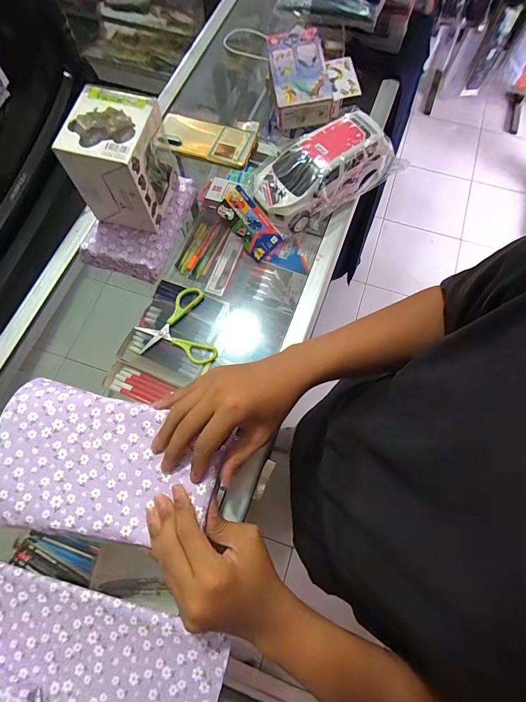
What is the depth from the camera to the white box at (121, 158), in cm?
41.5
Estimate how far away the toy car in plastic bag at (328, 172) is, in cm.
48.3
